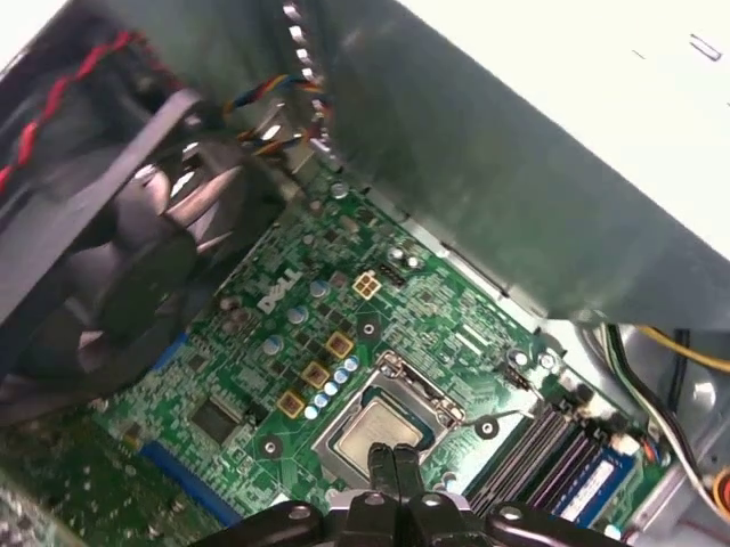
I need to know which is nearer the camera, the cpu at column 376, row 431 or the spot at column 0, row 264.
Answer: That would be the spot at column 0, row 264.
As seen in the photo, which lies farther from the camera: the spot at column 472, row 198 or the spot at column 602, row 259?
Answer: The spot at column 472, row 198 is the more distant one.
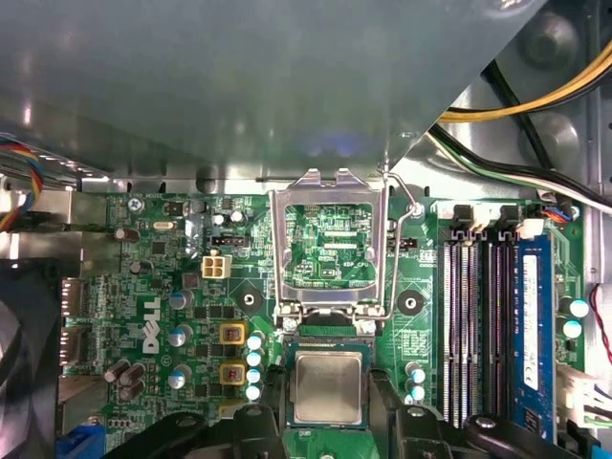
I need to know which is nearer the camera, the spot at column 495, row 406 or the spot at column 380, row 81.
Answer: That would be the spot at column 380, row 81.
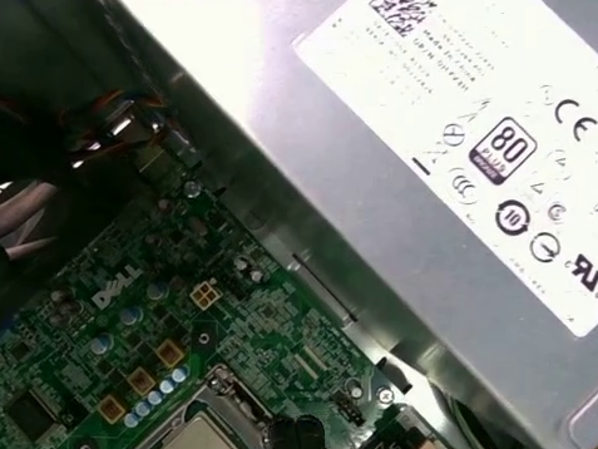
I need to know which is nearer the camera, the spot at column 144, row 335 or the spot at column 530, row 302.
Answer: That would be the spot at column 530, row 302.
